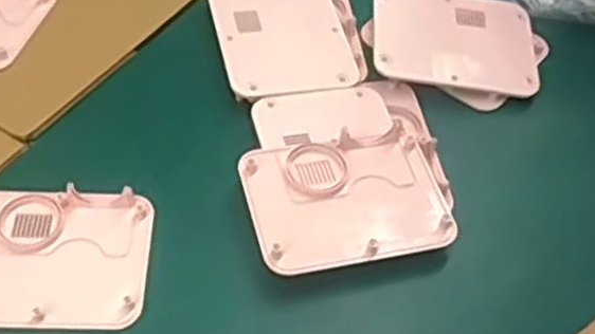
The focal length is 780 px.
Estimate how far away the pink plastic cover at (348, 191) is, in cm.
50.1
